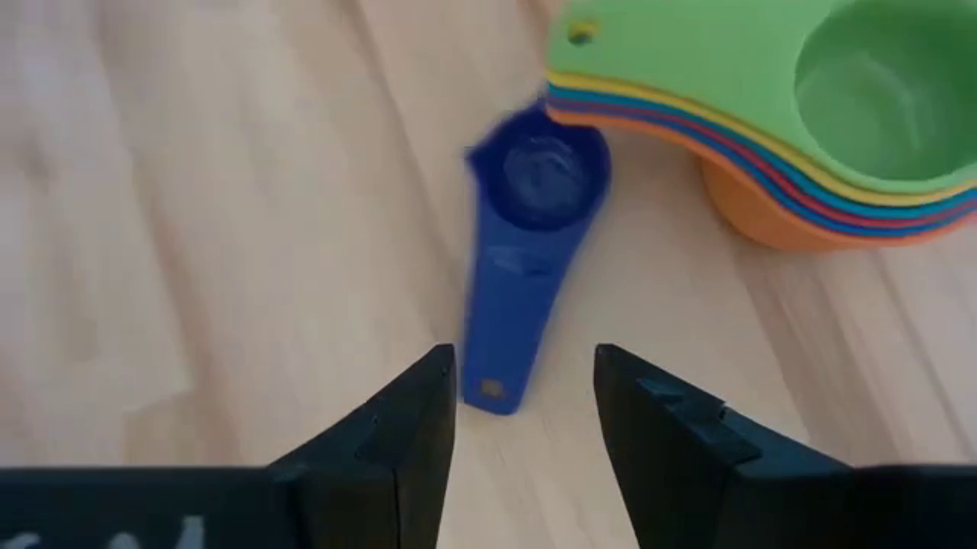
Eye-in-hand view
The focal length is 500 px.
In its own frame, the gripper should go toward the dark blue measuring cup by 1 cm to the right and 3 cm up.
The forward distance from the fingertips along the approach axis to the dark blue measuring cup is 11 cm.
